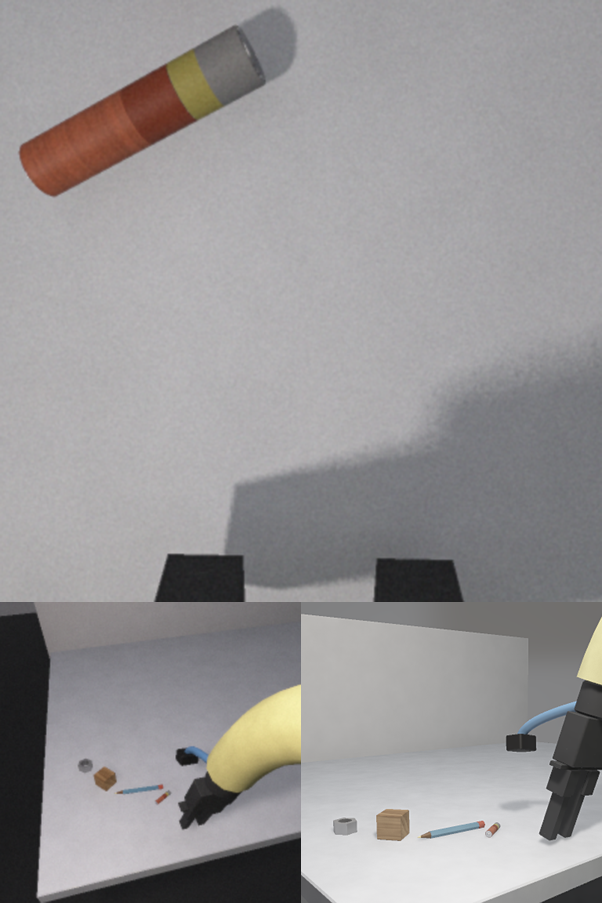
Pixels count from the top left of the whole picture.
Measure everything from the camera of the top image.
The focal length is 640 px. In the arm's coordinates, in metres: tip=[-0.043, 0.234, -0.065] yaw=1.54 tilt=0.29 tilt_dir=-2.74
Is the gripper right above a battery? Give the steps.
Battery: at (144, 112)
Spot straight below the gripper: (314, 565)
Offset right in the image ≈ -0.029 m
Offset up in the image ≈ 0.084 m
Image right, in the arm's axes = (cos(yaw), sin(yaw)) = (cos(1.54), sin(1.54)) = (0.031, 1.000)
Image up, in the arm's axes = (-sin(yaw), cos(yaw)) = (-1.000, 0.031)
Move = offset right × image right + offset up × image up = -0.029 × (0.031, 1.000) + 0.084 × (-1.000, 0.031) = (-0.085, -0.026) m
Goal = tip + move = (-0.043, 0.234) + (-0.085, -0.026) = (-0.128, 0.208) m
Length of the move = √((-0.085)² + (-0.026)²) = 0.089 m
Lined up (within 0.02 m)? 0.089 ≥ 0.02, so no
